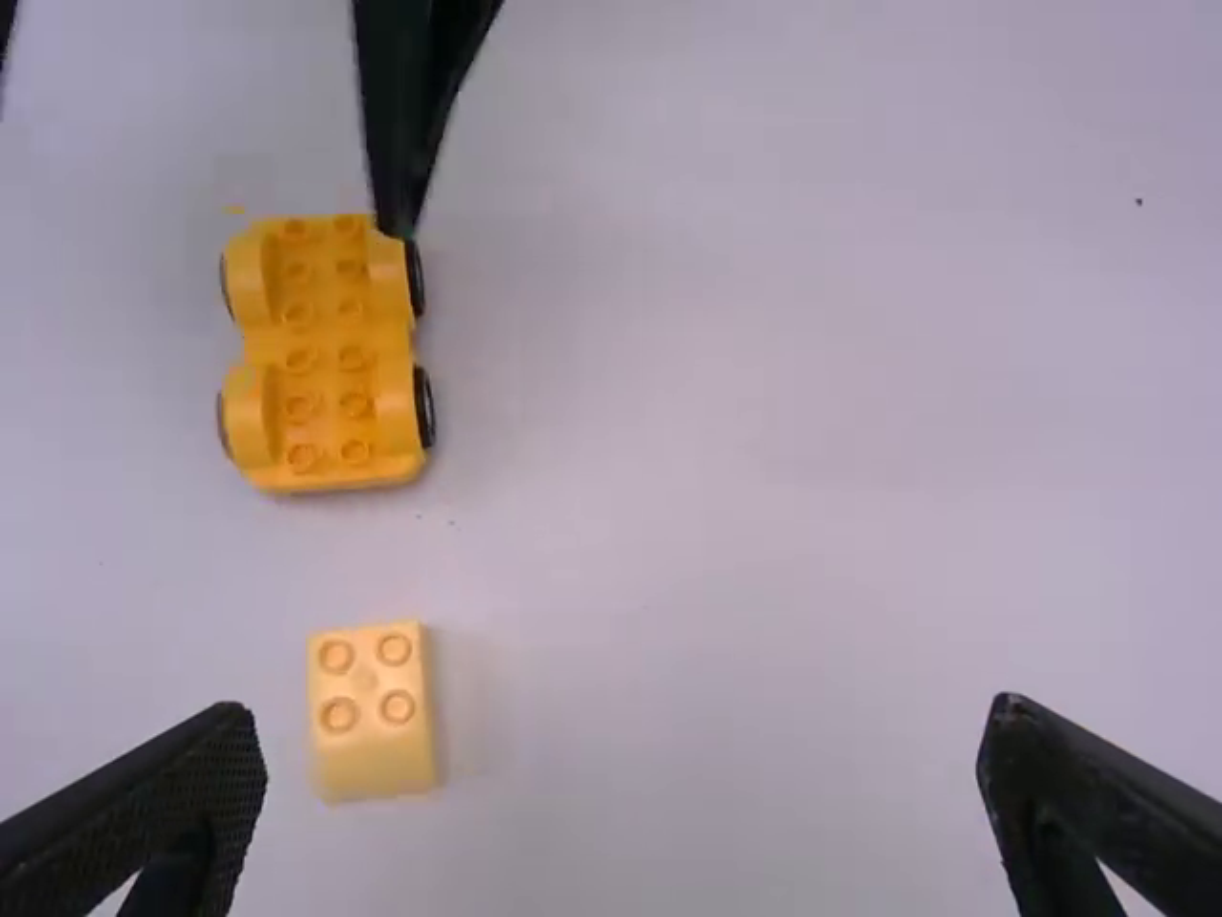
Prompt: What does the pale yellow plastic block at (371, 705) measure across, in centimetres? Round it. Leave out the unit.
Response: 3

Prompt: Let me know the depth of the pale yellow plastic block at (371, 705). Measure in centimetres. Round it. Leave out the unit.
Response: 21

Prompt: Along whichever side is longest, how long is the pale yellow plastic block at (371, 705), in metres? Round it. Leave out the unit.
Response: 0.05

